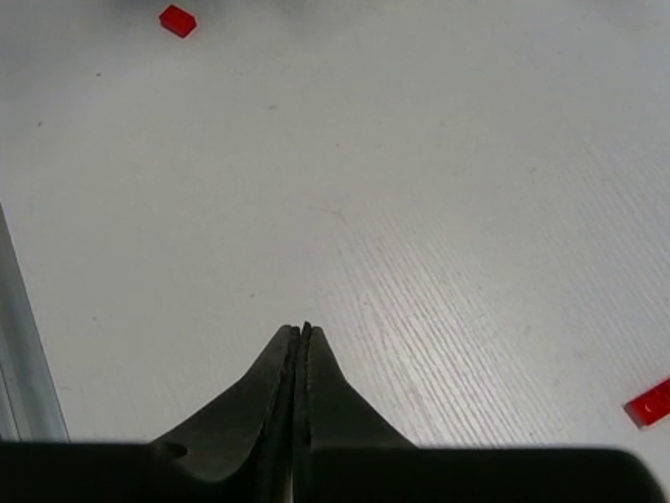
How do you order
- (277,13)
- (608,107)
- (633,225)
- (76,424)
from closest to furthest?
(76,424)
(633,225)
(608,107)
(277,13)

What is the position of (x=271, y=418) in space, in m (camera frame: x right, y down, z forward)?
(-0.009, 0.025, 0.089)

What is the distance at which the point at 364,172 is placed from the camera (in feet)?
1.374

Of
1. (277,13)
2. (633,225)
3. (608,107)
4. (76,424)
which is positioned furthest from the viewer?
(277,13)

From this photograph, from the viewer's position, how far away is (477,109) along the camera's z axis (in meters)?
0.436

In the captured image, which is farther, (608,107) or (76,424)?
(608,107)

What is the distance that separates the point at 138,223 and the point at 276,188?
0.316ft

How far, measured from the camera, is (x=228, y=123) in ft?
1.442

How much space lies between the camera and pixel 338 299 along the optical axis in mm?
383

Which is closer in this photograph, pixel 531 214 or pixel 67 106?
pixel 531 214

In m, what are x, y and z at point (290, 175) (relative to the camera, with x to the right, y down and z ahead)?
(-0.031, -0.052, 0.420)

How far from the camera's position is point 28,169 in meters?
0.431

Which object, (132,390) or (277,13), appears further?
(277,13)

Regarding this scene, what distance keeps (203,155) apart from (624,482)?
0.419m

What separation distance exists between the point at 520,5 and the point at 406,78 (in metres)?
0.113

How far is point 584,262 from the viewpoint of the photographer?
15.22 inches

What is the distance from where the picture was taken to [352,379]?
362mm

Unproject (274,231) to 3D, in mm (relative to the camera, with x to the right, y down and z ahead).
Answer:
(-40, -13, 403)

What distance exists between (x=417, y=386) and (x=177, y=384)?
14.5 centimetres

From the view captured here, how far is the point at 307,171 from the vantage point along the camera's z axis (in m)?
0.421

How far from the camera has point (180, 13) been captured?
0.475m

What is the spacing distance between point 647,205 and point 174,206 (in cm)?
31.6

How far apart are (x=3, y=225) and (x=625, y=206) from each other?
421 millimetres
